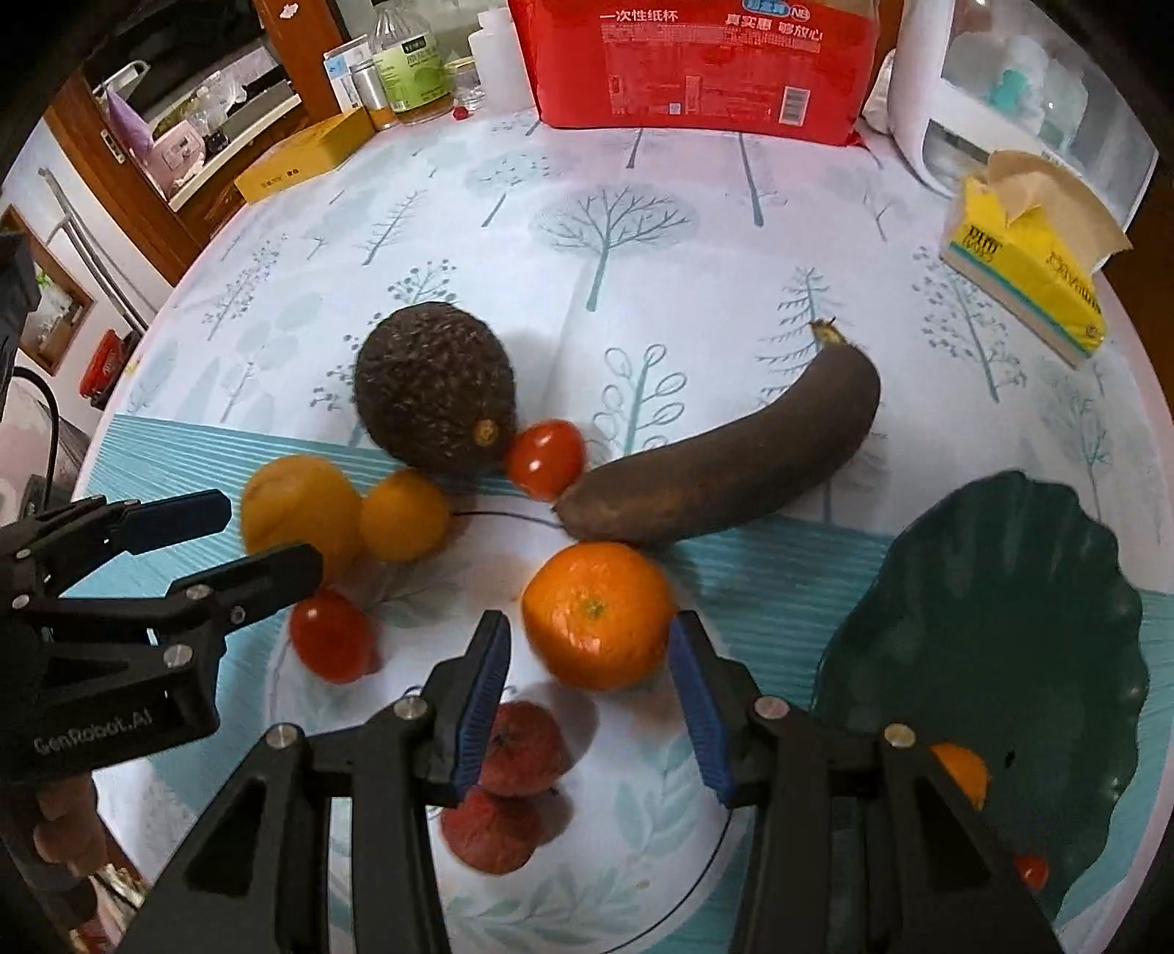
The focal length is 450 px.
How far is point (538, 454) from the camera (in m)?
0.15
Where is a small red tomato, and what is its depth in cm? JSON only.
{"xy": [548, 455], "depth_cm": 14.9}
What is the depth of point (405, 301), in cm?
22.0
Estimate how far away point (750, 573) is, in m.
0.15
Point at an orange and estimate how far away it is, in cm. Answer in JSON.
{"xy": [596, 607], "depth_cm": 11.8}
